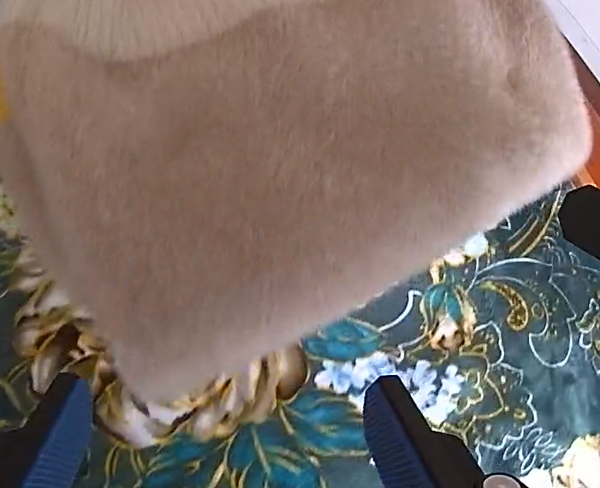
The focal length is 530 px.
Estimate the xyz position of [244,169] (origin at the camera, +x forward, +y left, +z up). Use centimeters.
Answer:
(20.0, 2.1, 2.9)

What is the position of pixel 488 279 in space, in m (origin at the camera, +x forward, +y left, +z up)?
(0.510, -0.192, -0.036)

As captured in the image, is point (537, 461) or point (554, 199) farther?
point (554, 199)

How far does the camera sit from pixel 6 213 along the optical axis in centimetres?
39.3

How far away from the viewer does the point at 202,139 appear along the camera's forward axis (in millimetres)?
199

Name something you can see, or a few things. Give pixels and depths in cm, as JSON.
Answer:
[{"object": "folded beige sweater", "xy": [282, 154], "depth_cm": 20.7}]

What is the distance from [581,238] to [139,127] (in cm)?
15.9

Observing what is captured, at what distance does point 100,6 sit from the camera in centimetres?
20.4

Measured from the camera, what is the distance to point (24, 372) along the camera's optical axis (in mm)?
359

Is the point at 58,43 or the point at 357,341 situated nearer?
the point at 58,43

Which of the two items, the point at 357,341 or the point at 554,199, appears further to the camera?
the point at 554,199

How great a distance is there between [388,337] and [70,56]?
1.185 feet

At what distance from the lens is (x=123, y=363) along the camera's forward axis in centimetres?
17.1

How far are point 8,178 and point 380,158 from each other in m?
0.16

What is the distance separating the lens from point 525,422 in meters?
0.47

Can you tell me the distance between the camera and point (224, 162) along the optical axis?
0.20 m

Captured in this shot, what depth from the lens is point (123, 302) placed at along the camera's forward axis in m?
0.17

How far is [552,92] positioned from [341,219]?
18.2 cm
